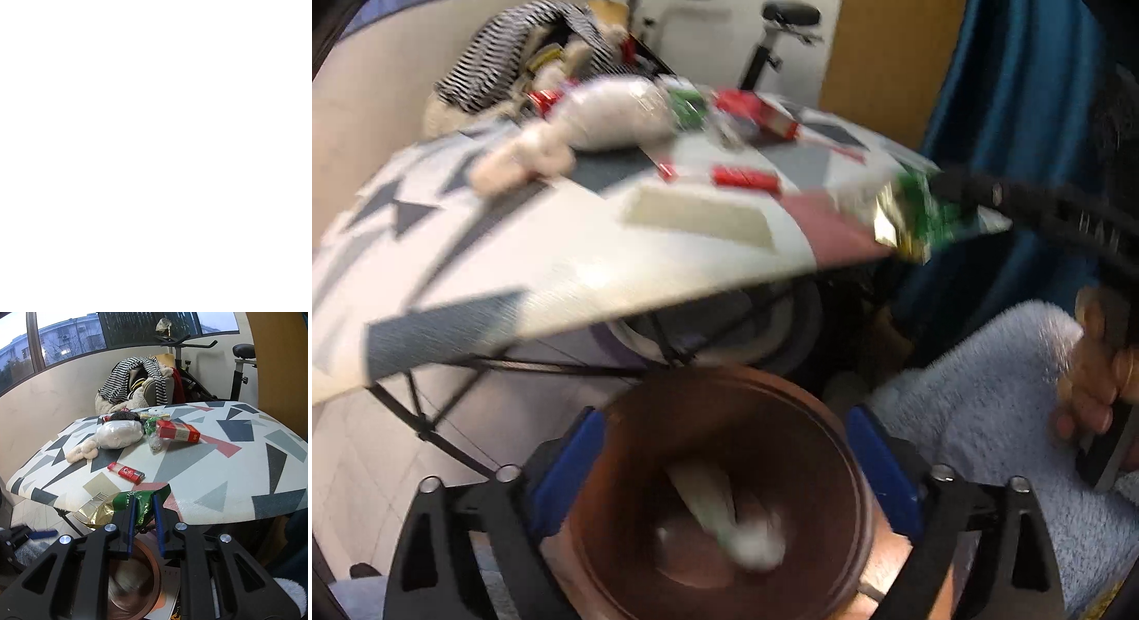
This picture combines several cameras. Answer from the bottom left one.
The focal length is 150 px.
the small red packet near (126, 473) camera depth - 9.8 in.
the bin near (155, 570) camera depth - 9.5 in.
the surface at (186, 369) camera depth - 41.1 in.
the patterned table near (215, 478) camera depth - 8.3 in.
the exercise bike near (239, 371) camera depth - 27.5 in.
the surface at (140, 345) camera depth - 47.7 in.
